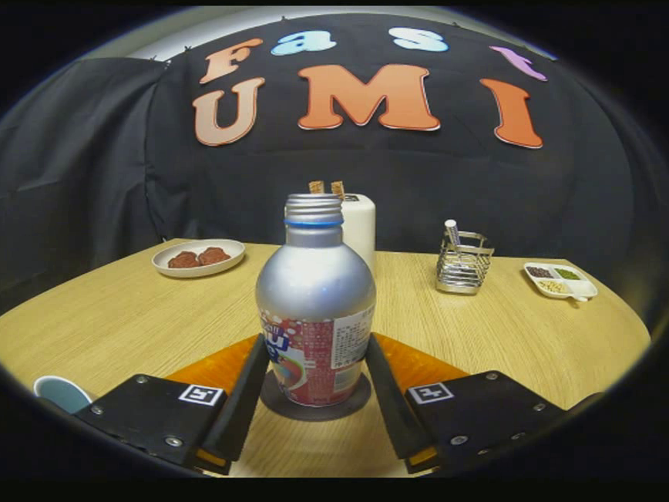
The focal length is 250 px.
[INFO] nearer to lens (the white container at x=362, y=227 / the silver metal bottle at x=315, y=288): silver metal bottle
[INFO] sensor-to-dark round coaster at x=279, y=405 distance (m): 0.153
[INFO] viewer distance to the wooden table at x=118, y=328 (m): 0.219
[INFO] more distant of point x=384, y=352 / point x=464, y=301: point x=464, y=301
